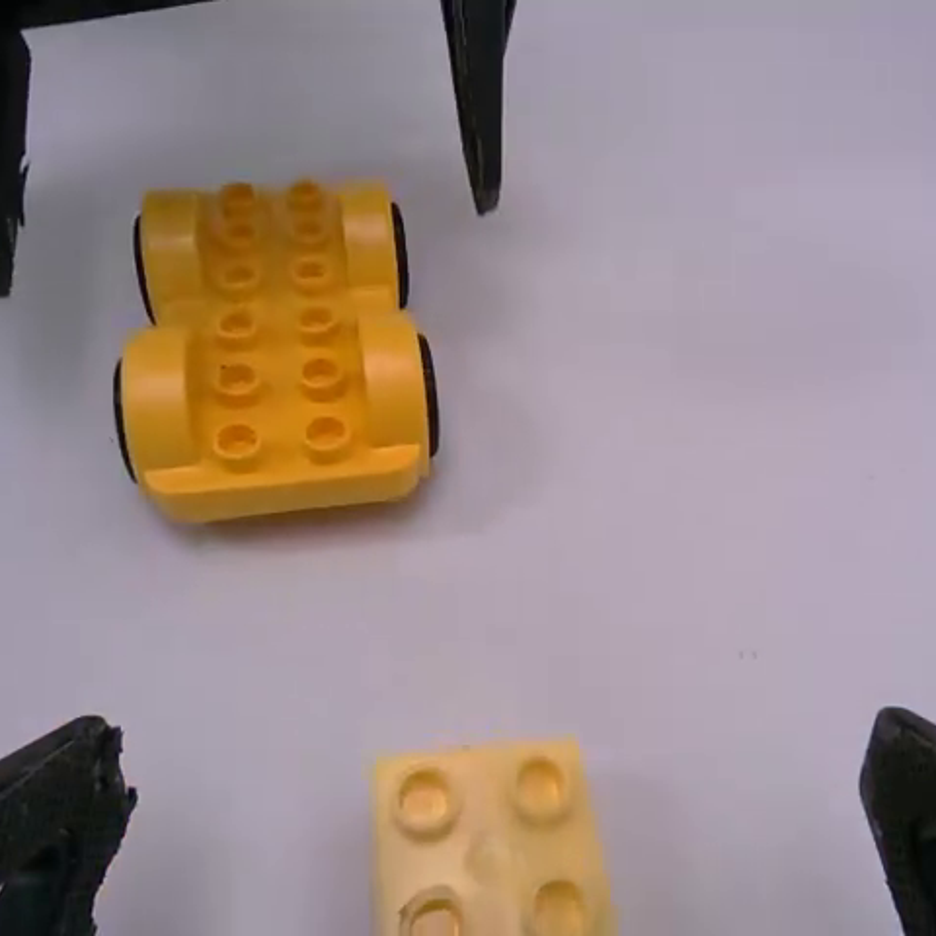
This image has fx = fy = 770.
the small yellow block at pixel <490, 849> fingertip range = 2 centimetres
